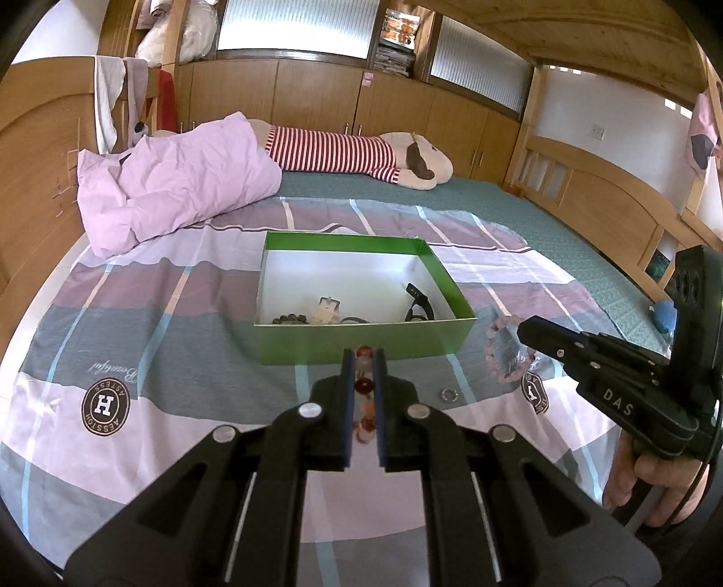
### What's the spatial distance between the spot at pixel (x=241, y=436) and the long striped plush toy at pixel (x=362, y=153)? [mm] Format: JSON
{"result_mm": 1086}

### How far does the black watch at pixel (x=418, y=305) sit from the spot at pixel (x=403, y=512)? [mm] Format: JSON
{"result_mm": 313}

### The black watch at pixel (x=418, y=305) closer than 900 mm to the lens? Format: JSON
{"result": true}

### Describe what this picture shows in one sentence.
A black gripper is held over a bed with striped bedding, where an open box holds a few small accessories, with a pink quilt and a long plush toy lying behind it.

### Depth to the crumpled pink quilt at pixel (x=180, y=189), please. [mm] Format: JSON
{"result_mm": 479}

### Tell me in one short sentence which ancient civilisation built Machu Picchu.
The Inca civilisation built Machu Picchu.

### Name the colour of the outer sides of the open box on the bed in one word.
Green

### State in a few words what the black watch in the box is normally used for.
Telling the time.

